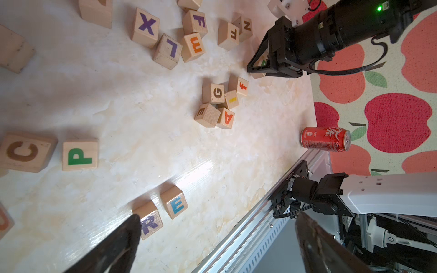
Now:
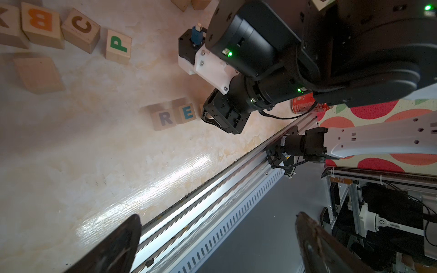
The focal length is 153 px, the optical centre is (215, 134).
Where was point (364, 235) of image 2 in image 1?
[370, 250]
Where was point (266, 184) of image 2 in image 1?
[271, 236]
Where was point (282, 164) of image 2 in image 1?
[288, 210]
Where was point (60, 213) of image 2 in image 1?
out of view
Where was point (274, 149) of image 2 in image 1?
[280, 196]
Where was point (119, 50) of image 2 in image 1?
[81, 164]
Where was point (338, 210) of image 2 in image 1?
[346, 228]
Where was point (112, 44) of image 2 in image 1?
[70, 160]
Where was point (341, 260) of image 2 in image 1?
on the gripper
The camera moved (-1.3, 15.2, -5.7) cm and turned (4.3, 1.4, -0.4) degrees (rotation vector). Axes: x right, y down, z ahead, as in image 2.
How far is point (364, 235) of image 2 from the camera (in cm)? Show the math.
Match in image 1: (370, 250)
Lens distortion: small, but non-square pixels can throw off triangulation
Estimated depth ≈ 100.1 cm
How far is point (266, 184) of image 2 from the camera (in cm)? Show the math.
Match in image 1: (271, 236)
Lens distortion: small, but non-square pixels can throw off triangulation
Estimated depth ≈ 45.7 cm
